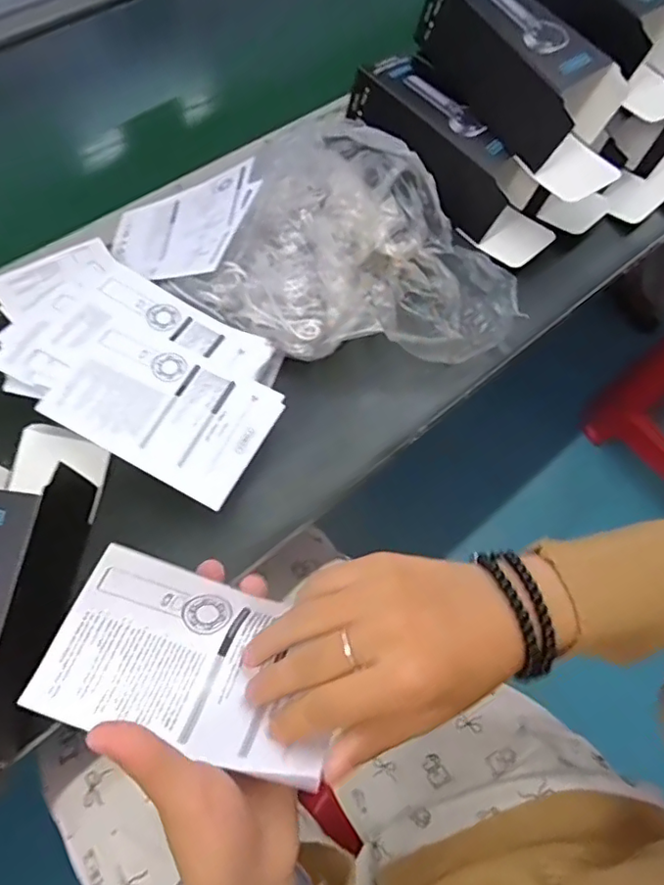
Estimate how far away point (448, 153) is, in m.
0.480
